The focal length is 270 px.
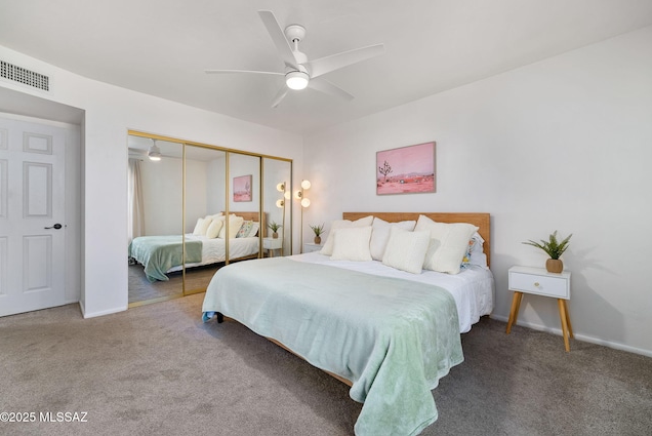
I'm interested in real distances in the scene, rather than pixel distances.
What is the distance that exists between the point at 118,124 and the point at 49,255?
5.88 ft

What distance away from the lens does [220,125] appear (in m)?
3.96

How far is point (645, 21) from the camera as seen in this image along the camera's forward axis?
6.75 feet

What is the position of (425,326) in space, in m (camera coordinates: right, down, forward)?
(0.56, 0.61, 1.52)

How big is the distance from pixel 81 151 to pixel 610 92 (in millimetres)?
5482

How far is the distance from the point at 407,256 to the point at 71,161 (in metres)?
4.15

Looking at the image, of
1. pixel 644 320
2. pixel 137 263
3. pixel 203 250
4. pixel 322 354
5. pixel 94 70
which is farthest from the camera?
pixel 203 250

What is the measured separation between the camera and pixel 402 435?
1.22m

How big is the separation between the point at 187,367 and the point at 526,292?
114 inches

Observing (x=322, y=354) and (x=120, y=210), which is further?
(x=120, y=210)

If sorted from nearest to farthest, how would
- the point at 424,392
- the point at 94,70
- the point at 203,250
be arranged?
the point at 424,392, the point at 94,70, the point at 203,250

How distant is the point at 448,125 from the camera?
10.4ft

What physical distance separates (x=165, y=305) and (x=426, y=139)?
12.6 ft

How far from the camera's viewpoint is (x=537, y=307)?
2616 mm

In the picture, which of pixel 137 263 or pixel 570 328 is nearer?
pixel 570 328

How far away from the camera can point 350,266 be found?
2.73 metres

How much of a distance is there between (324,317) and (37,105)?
3.61 m

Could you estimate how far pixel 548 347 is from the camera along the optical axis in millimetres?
2270

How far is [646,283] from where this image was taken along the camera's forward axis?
213 centimetres

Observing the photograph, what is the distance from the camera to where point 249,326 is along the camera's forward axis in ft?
7.08

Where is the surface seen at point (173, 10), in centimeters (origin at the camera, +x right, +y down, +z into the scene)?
(-108, -147, 193)

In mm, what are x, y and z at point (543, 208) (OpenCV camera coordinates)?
(2079, -87, 2571)

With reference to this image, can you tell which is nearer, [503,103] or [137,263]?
[503,103]
